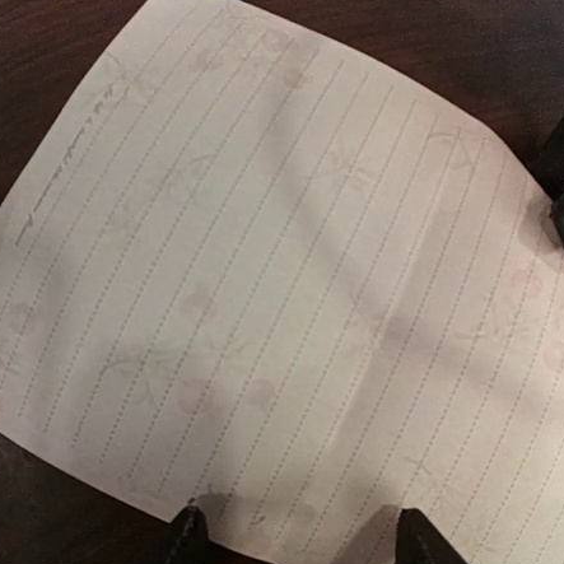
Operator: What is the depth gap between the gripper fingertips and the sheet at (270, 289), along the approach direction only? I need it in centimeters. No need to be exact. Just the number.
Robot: 4
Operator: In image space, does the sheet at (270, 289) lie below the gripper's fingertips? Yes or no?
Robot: no
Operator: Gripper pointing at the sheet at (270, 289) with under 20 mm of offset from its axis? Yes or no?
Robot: no
